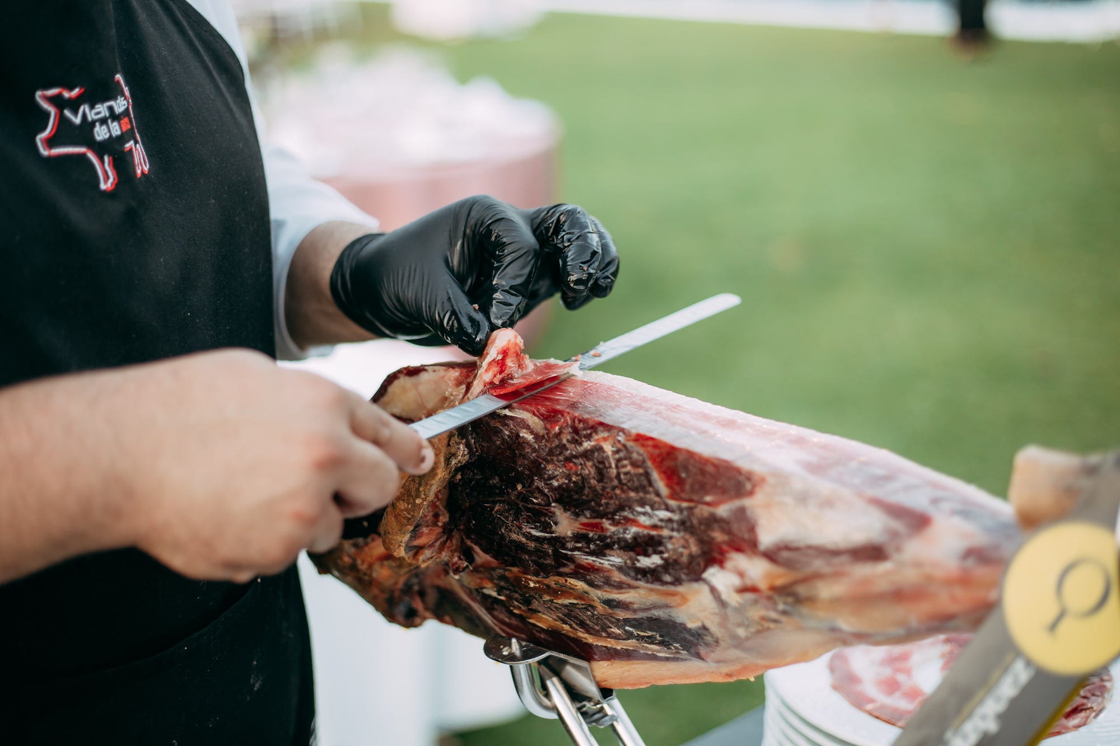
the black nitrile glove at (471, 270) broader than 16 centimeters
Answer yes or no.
no
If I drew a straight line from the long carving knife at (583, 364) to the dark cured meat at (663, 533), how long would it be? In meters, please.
0.142 meters
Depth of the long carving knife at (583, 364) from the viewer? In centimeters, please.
80.9 centimeters
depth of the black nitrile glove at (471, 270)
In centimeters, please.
87.9 centimeters
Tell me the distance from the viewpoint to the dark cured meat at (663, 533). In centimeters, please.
72.4 centimeters
